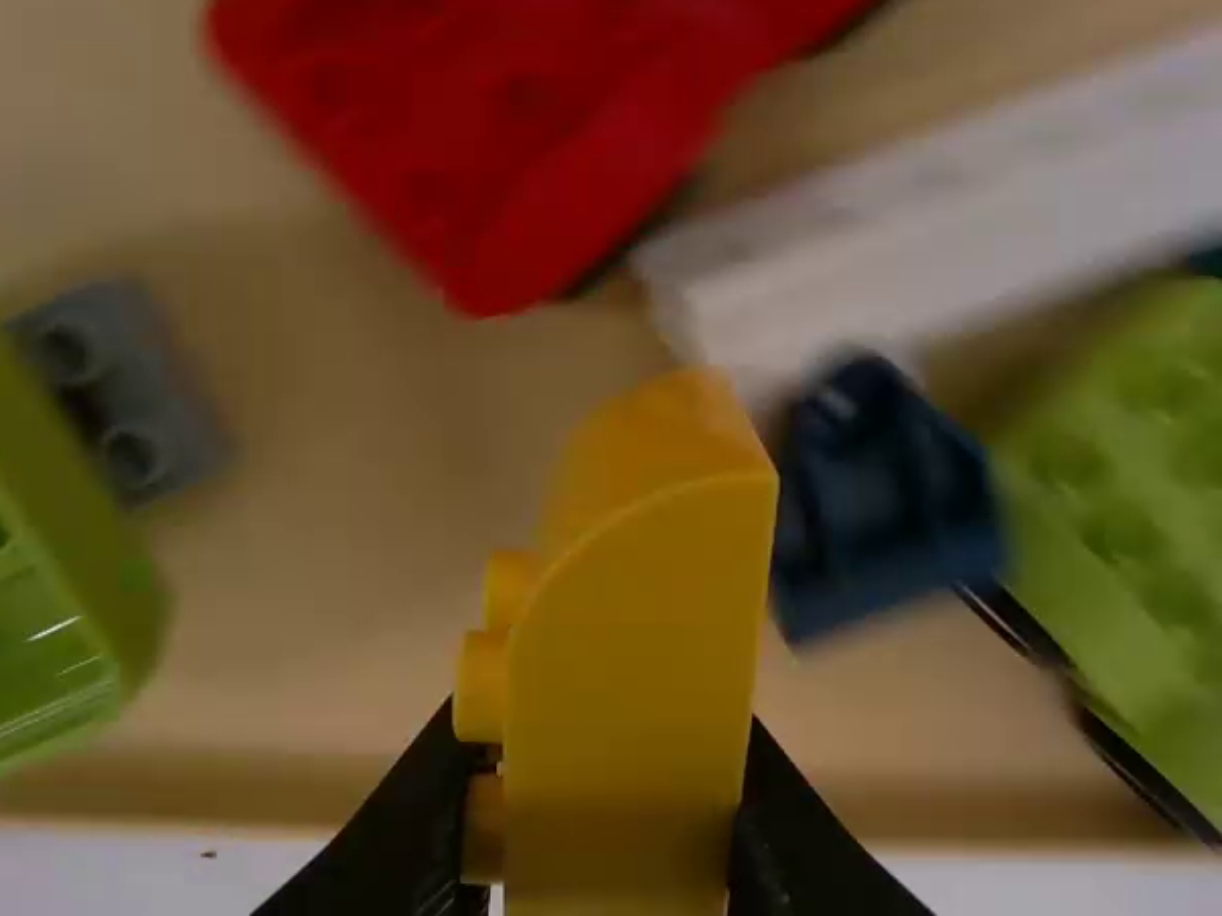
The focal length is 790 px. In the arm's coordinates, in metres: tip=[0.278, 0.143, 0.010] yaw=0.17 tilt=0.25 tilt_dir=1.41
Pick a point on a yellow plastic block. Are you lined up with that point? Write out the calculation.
Yellow plastic block: pixel (606, 673)
Going straight down, the gripper lands at: (594, 724)
Error right in the picture ≈ -0.002 m
Error up in the picture ≈ 0.020 m
Picture right, in the arm's axes = (cos(yaw), sin(yaw)) = (cos(0.17), sin(0.17)) = (0.986, 0.169)
Picture up, in the arm's axes = (-sin(yaw), cos(yaw)) = (-0.169, 0.986)
Move = error right × picture right + error up × picture up = -0.002 × (0.986, 0.169) + 0.020 × (-0.169, 0.986) = (-0.005, 0.019) m
Target = tip + move = (0.278, 0.143) + (-0.005, 0.019) = (0.273, 0.162) m
Length of the move = √((-0.005)² + 0.019²) = 0.01965 m
Lined up (within 0.02 m)? 0.01965 < 0.02, so yes
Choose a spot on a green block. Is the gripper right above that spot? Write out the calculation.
Green block: pixel (9, 631)
Going straight down, the gripper lands at: (594, 724)
Error right in the picture ≈ -0.068 m
Error up in the picture ≈ 0.013 m
Picture right, in the arm's axes = (cos(yaw), sin(yaw)) = (cos(0.17), sin(0.17)) = (0.986, 0.169)
Picture up, in the arm's axes = (-sin(yaw), cos(yaw)) = (-0.169, 0.986)
Move = error right × picture right + error up × picture up = -0.068 × (0.986, 0.169) + 0.013 × (-0.169, 0.986) = (-0.069, 0.001) m
Target = tip + move = (0.278, 0.143) + (-0.069, 0.001) = (0.209, 0.144) m
Length of the move = √((-0.069)² + 0.001²) = 0.069 m
Lined up (within 0.02 m)? 0.069 ≥ 0.02, so no
